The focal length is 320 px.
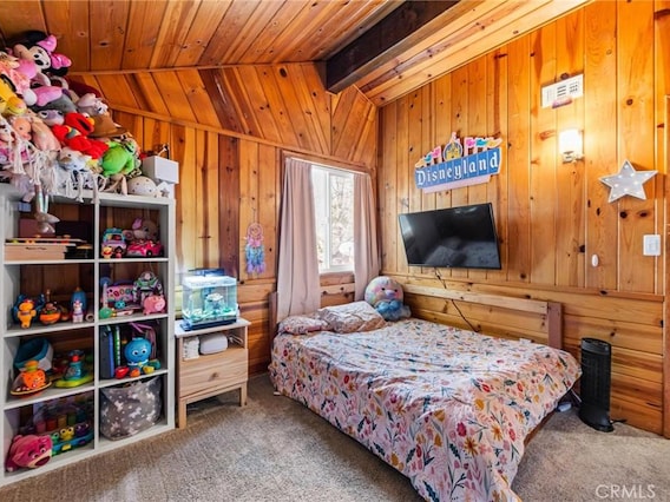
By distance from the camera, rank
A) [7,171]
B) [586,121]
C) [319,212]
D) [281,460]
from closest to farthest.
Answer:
[7,171]
[281,460]
[586,121]
[319,212]

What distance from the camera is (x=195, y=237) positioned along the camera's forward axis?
2672 millimetres

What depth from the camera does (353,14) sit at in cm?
255

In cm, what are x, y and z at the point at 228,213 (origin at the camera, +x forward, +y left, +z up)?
(283, 92, 32)

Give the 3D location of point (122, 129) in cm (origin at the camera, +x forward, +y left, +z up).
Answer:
(199, 128, 73)

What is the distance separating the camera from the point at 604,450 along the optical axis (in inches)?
72.4

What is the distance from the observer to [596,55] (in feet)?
7.32

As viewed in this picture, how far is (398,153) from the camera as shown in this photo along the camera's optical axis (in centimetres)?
372

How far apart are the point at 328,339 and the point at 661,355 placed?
2.25 metres

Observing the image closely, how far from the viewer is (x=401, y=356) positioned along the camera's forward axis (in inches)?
88.0

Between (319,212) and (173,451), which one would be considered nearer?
(173,451)

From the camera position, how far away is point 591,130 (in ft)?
7.41

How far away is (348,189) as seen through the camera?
3731mm

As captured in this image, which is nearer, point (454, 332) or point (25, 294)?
point (25, 294)

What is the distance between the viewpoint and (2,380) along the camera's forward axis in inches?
66.2

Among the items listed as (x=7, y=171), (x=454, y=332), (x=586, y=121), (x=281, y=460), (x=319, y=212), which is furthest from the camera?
(x=319, y=212)

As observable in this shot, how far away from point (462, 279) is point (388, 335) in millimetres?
946

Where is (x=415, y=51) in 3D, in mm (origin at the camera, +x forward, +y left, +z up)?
(3005, -770, 1890)

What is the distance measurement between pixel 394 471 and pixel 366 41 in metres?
3.30

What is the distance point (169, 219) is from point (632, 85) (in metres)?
3.22

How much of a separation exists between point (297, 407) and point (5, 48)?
2688 millimetres

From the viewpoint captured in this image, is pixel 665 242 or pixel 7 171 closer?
pixel 7 171

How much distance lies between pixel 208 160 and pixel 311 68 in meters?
1.55
